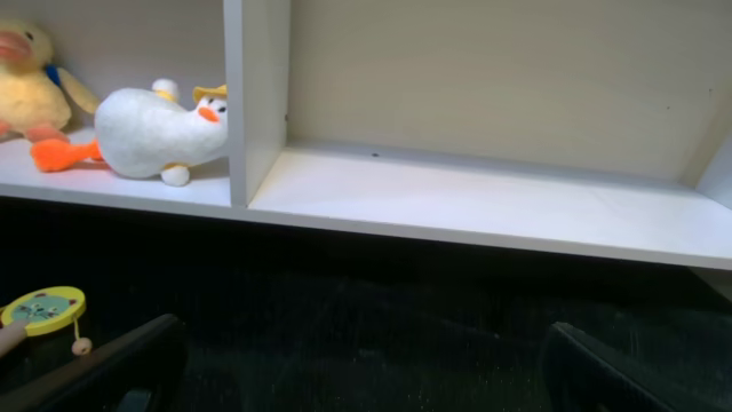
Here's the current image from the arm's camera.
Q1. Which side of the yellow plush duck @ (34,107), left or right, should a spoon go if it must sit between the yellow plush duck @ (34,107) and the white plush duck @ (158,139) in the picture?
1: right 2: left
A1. 1

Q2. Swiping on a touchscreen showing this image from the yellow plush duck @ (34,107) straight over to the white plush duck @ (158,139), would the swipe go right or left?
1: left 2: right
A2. 2

